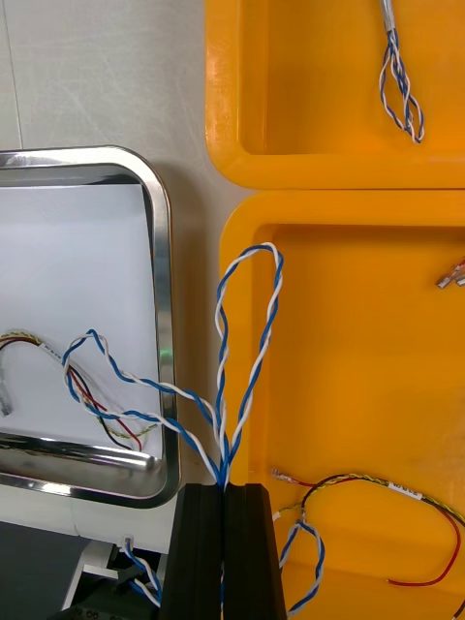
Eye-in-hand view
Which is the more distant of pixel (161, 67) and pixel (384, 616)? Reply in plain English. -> Pixel (384, 616) lies farther out.
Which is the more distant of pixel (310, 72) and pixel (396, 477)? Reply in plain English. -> Pixel (396, 477) lies farther out.
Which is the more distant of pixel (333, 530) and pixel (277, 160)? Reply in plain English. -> Pixel (333, 530) lies farther out.
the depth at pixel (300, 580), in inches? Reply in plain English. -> I'd estimate 11.8 inches.
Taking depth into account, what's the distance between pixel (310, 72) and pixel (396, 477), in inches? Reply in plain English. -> Somewhere around 10.6 inches.
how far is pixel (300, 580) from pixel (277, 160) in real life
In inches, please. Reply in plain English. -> Somewhere around 12.3 inches.
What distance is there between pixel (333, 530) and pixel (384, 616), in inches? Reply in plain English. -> ~2.5 inches
